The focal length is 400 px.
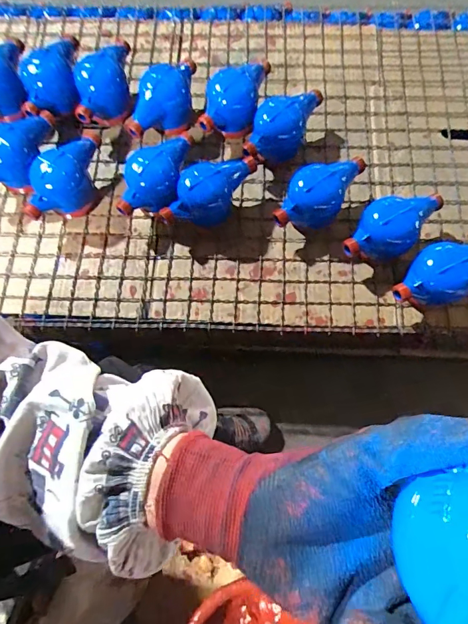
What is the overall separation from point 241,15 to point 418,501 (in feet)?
2.919

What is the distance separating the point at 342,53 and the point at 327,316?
50.6 centimetres

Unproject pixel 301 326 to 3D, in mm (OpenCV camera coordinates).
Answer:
(100, 21, 595)

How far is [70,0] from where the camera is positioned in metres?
0.778

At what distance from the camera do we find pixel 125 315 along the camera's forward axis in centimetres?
60.2

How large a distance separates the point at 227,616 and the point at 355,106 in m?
0.864

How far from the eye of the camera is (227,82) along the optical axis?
2.037ft

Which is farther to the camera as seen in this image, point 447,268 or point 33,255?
point 33,255

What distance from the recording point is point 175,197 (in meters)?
0.602

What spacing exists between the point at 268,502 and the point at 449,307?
1.728 ft

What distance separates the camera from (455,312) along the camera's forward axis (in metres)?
0.604

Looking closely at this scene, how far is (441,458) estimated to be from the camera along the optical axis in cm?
16.6

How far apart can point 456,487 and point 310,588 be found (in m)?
0.083

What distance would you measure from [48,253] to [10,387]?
0.423 meters

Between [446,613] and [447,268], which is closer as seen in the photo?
[446,613]

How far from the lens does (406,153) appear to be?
26.95 inches

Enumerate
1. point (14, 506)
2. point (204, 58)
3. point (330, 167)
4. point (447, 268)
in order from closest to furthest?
point (14, 506) < point (447, 268) < point (330, 167) < point (204, 58)

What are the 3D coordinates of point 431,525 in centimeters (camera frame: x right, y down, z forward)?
(8.2, 8.9, 16.8)

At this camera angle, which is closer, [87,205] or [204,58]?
[87,205]

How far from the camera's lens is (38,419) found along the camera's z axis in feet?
0.819

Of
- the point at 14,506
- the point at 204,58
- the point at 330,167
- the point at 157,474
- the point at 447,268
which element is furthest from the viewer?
the point at 204,58

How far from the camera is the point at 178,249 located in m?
0.629

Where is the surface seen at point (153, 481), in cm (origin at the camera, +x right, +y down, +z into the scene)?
(-4.5, 9.5, 22.5)
